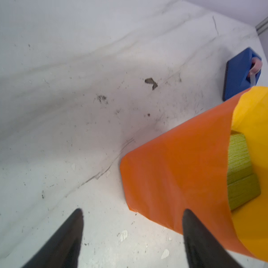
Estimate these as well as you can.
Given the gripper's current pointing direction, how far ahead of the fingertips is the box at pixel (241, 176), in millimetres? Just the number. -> 84
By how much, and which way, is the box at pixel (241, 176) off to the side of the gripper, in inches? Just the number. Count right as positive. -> +5.4
